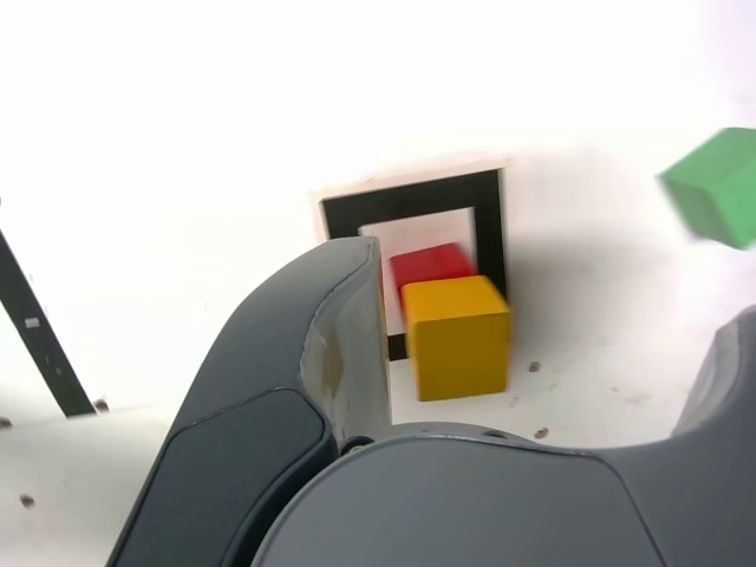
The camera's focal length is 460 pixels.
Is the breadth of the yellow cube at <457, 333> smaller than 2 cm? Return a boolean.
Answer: False
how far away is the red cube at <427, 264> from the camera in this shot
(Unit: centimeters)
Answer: 24.4 cm.
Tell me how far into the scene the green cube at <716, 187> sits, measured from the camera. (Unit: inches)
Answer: 8.4 in.
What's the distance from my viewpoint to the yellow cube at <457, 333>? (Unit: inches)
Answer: 7.7 in.
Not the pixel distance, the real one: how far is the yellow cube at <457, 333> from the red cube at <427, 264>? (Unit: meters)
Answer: 0.058 m.
